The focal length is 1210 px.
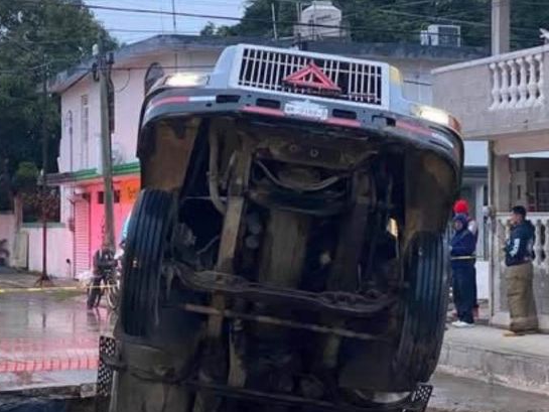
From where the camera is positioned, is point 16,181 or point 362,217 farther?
point 16,181

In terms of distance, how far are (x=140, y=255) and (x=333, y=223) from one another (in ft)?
3.89

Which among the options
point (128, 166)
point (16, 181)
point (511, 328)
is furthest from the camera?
point (16, 181)

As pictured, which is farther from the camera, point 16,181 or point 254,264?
point 16,181

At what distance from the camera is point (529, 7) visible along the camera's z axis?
128 ft

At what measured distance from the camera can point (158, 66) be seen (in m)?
28.4

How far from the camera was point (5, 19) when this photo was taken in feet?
139

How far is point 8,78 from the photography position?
36766 mm

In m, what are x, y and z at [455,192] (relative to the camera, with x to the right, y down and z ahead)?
(1.09, -0.08, 7.35)

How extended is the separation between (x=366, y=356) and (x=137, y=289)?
1560 millimetres

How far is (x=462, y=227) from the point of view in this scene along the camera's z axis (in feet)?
56.6

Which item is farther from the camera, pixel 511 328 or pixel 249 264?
pixel 511 328

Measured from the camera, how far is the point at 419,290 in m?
7.29

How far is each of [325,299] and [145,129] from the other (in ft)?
4.87

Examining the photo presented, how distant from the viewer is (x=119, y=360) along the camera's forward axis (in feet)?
27.1

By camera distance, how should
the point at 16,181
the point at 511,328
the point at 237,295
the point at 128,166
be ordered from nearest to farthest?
1. the point at 237,295
2. the point at 511,328
3. the point at 128,166
4. the point at 16,181

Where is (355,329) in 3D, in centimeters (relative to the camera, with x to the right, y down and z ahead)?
(50, 77, 757)

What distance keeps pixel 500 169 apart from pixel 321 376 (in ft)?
33.1

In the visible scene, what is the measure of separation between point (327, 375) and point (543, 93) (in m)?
8.54

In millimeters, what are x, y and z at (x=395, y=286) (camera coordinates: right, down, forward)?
(741, 495, 7478)

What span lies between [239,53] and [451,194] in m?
1.54

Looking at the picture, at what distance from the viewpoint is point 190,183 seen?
7.47 meters

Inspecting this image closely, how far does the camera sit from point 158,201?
7.38 m
